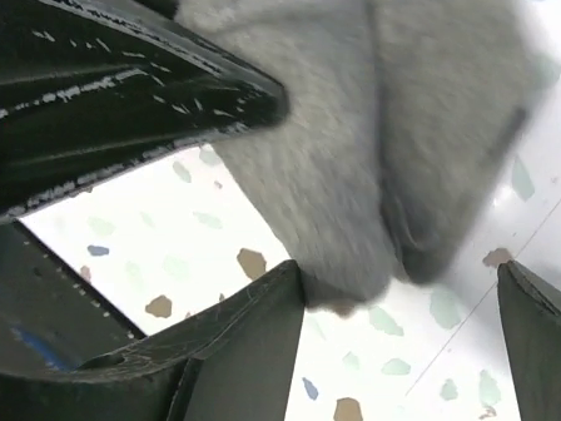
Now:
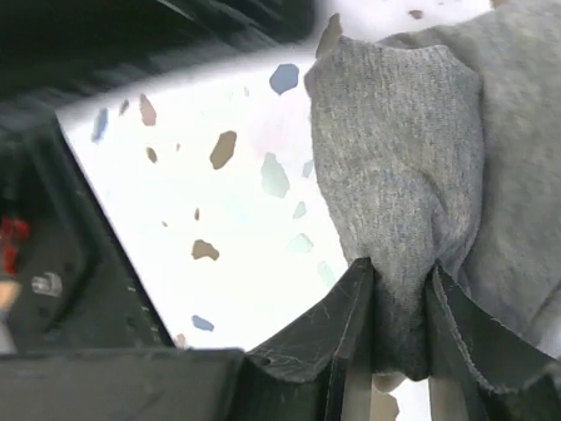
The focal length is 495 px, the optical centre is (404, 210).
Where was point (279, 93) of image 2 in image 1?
hidden
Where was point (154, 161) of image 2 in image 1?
hidden
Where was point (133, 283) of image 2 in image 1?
[27, 237]
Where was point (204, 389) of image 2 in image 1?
on the gripper
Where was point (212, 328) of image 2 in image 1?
[107, 251]
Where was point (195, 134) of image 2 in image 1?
hidden
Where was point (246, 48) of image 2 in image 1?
moved
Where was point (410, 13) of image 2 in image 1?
out of view
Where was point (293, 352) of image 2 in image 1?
on the gripper
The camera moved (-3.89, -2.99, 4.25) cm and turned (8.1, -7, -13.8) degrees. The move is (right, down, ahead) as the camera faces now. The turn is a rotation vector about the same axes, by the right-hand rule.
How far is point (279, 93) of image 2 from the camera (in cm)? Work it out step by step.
Match in image 1: hidden, so can't triangulate
Depth: about 19.9 cm
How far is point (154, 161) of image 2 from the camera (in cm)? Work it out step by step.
Match in image 1: hidden, so can't triangulate
Depth: about 24.3 cm
